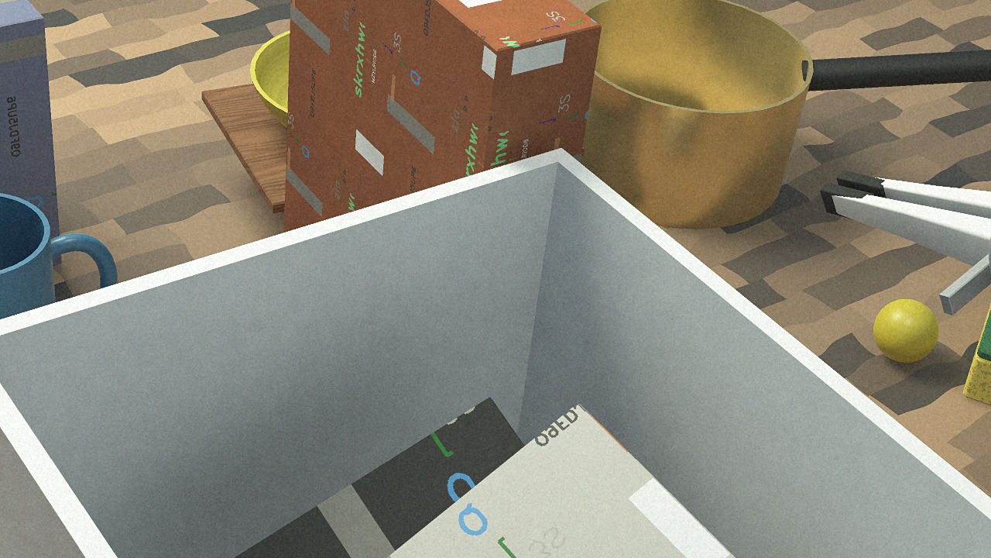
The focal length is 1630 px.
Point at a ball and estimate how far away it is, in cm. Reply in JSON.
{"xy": [906, 330], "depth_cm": 100.5}
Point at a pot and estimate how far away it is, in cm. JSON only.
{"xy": [718, 74], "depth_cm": 122.6}
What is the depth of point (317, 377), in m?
0.752
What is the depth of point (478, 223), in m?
0.759
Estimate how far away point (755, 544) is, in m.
0.727
